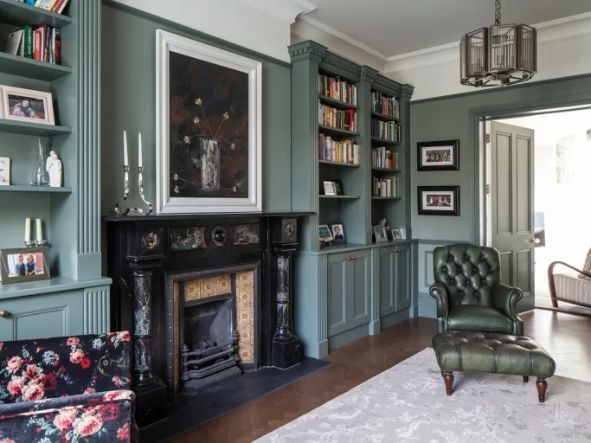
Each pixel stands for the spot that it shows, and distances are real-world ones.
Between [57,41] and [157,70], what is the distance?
2.16 ft

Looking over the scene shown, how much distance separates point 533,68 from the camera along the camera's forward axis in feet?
9.74

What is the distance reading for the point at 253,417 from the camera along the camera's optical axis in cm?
285

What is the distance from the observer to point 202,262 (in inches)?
128

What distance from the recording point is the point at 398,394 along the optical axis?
320cm

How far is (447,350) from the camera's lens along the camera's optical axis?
9.90 ft

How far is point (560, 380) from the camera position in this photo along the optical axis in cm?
342

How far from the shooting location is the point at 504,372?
9.58 feet

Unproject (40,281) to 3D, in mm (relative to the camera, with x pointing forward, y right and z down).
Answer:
(2395, -1373, 323)

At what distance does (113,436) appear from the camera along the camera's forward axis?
4.41 ft

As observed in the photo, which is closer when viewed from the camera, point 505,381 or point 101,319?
point 101,319

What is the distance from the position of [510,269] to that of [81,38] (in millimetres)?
5136

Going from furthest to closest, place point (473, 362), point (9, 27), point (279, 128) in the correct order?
point (279, 128), point (473, 362), point (9, 27)

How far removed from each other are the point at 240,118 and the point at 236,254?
1107mm

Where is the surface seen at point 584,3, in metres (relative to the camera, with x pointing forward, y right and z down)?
(4.06, 2.63, -1.99)

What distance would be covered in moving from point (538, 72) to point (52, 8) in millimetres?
4481

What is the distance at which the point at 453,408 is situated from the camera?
2958mm

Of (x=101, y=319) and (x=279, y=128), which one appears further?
(x=279, y=128)

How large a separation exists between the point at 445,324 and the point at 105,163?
9.32 feet

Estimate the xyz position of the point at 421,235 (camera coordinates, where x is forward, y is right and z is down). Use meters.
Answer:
(5.60, 1.59, 0.18)

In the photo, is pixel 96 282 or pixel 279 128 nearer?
pixel 96 282

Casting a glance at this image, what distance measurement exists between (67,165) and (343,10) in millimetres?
2959

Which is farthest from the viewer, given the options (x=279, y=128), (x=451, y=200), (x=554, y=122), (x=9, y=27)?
(x=554, y=122)
